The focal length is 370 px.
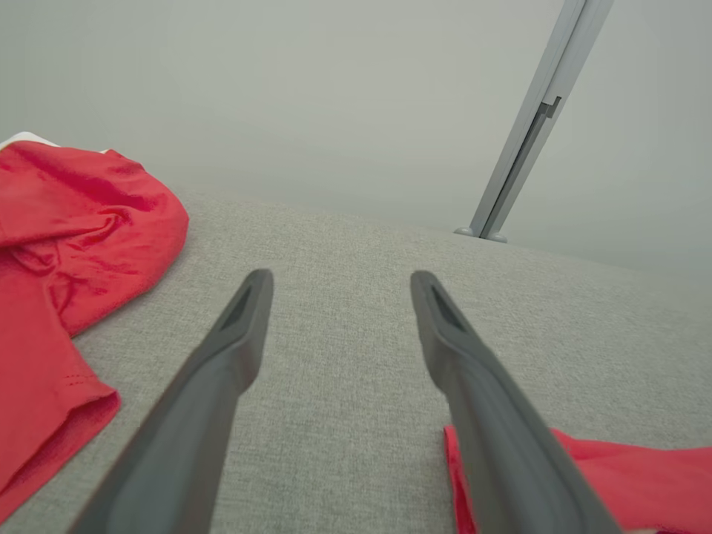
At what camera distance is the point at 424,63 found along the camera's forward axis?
21.80 inches

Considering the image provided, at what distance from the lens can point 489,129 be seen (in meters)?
0.606

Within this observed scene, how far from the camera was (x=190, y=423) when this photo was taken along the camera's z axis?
0.207 ft

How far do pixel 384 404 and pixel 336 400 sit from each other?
0.088ft

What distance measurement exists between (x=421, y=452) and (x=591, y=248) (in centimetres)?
71.3

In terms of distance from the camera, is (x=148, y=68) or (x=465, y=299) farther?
(x=148, y=68)

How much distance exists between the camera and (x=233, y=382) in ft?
0.246

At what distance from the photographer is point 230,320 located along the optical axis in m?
0.085

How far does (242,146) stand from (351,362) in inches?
21.28

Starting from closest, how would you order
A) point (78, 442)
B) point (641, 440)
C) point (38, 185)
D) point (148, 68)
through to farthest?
point (78, 442) → point (641, 440) → point (38, 185) → point (148, 68)

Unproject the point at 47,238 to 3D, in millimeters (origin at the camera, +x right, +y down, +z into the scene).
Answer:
(-190, -17, 217)

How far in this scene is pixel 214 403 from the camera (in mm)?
68

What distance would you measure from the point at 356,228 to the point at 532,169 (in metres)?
0.437

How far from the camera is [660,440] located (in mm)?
215

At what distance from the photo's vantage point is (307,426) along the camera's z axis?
7.32 inches

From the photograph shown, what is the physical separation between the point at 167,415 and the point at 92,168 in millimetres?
286

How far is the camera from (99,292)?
0.214 metres

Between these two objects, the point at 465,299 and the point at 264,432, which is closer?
the point at 264,432

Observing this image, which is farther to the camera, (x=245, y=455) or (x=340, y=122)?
(x=340, y=122)

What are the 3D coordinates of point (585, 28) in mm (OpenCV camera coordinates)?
(340, -353, 519)

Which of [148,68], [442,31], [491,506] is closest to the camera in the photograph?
[491,506]

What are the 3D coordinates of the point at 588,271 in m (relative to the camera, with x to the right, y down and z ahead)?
(0.253, 0.005, 0.397)

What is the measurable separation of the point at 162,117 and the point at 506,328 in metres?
0.647
